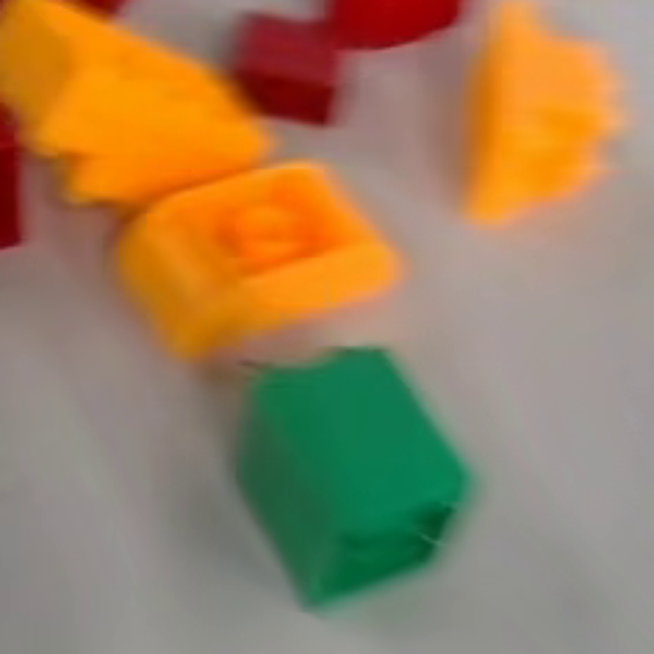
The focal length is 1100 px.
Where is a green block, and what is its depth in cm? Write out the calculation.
Position in the image: (353, 480)
Edge pixels: (291, 365), (404, 572)
Apparent span = sqrt((404 - 291)^2 + (572 - 365)^2) = 236 px
Physical span ≈ 4.6 cm
Distance = focal length * physical span / apparent span = 1100 * 4.6 / 236 = 21.4 cm
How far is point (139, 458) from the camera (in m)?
0.229
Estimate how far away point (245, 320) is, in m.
0.242
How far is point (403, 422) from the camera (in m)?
0.209
